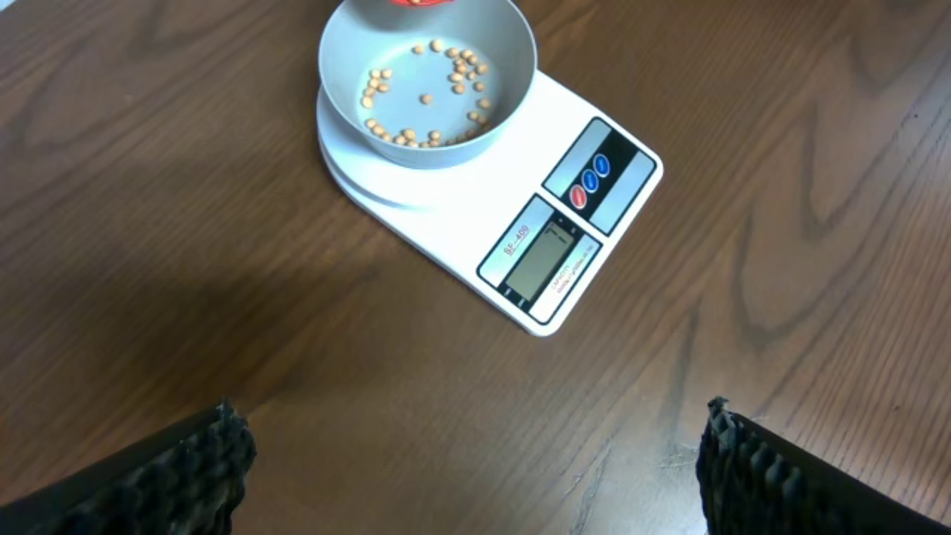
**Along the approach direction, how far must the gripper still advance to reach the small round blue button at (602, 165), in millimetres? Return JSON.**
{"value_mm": 251}

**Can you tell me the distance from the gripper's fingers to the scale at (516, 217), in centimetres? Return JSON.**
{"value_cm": 22.4}

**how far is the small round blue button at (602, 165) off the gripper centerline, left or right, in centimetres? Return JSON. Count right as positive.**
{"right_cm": 8.3}

